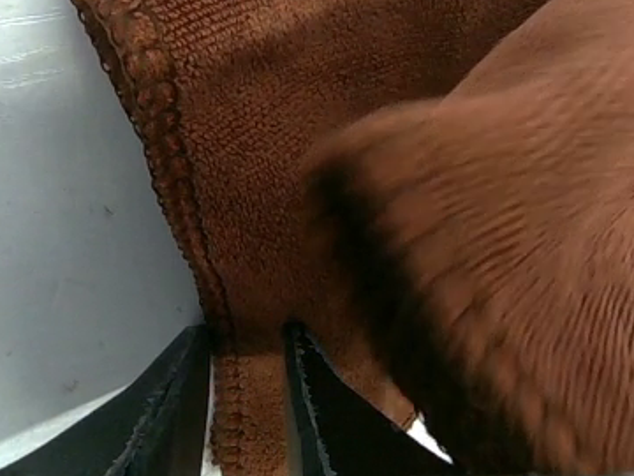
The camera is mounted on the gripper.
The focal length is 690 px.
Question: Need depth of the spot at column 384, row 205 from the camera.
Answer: 11.6 cm.

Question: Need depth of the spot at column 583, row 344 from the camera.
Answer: 11.4 cm.

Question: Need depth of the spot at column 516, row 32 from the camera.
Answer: 13.0 cm.

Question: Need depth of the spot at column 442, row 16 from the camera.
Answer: 13.4 cm.

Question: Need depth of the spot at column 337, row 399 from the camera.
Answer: 10.1 cm.

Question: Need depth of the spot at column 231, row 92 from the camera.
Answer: 11.5 cm.

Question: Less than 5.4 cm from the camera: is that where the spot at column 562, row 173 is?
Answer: No.

